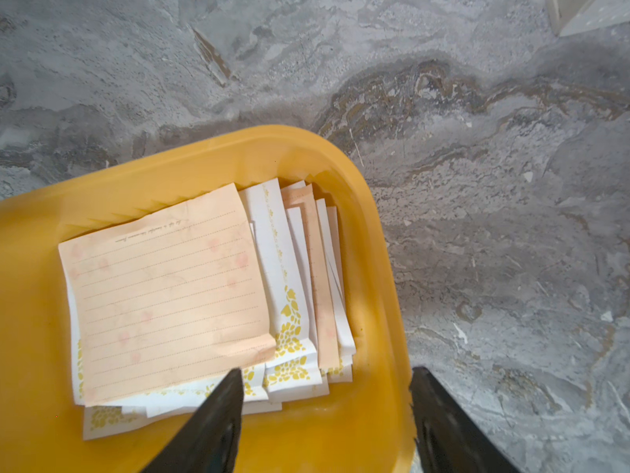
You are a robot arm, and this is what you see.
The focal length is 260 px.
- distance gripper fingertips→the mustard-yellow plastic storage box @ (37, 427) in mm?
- About 194 millimeters.
